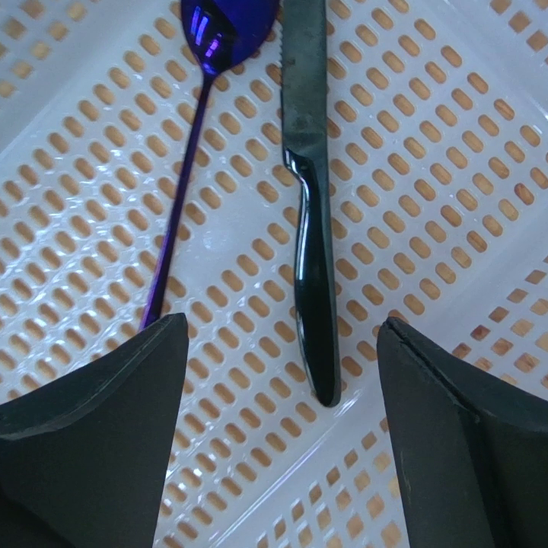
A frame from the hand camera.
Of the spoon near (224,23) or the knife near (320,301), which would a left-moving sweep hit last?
the spoon
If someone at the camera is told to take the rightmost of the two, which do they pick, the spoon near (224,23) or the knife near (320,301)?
the knife
